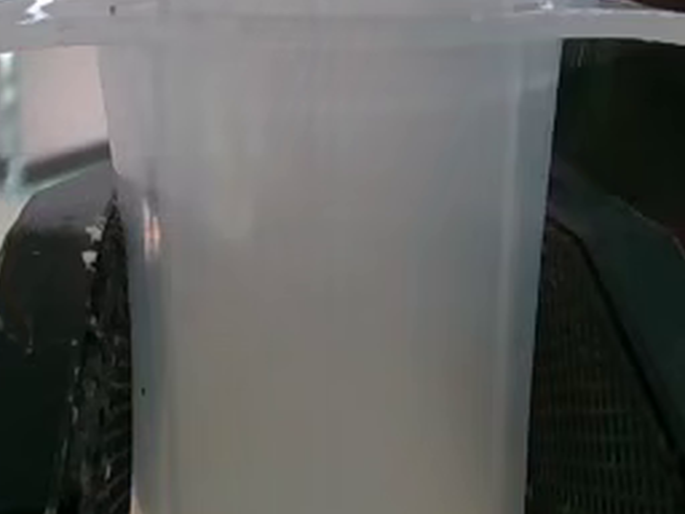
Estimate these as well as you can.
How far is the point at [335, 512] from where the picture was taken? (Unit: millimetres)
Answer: 89 millimetres
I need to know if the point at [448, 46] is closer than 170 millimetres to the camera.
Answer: Yep
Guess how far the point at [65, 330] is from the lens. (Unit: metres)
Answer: 0.07 metres
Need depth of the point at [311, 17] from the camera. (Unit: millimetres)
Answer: 75 millimetres
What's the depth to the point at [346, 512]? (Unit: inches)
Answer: 3 inches
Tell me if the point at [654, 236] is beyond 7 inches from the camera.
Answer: Nope
